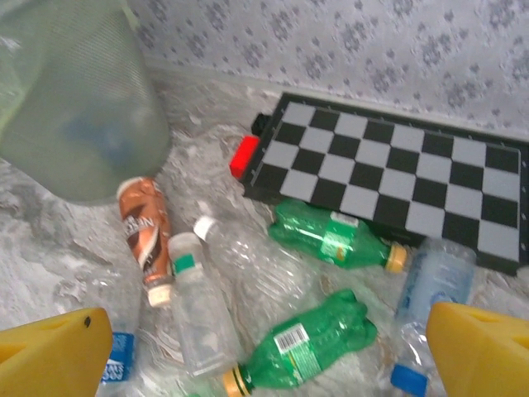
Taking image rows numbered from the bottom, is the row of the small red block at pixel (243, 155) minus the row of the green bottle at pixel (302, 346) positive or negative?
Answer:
positive
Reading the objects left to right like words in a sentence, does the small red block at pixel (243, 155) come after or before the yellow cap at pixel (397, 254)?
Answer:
before
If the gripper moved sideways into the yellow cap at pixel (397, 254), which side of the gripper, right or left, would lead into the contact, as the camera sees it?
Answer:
right
